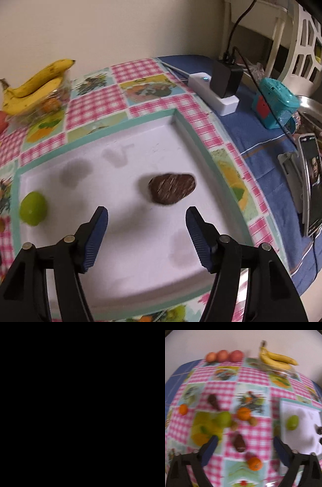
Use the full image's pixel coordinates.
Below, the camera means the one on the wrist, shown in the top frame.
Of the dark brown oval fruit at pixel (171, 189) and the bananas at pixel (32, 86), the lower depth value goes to the dark brown oval fruit.
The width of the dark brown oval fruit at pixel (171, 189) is 0.034 meters.
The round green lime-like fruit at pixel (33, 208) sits 0.156 meters from the camera.
